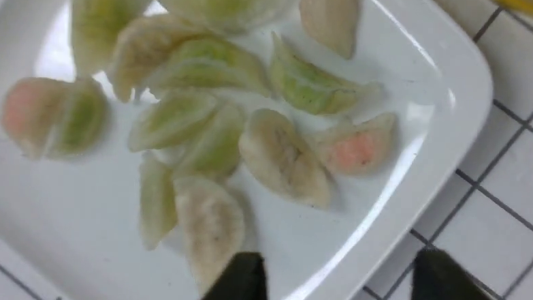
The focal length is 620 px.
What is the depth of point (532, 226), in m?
0.335
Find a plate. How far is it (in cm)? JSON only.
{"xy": [59, 206], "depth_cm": 34.7}
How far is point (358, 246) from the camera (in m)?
0.332
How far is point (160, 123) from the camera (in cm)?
32.6
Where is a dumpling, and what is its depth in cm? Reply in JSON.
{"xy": [280, 159], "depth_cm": 31.8}
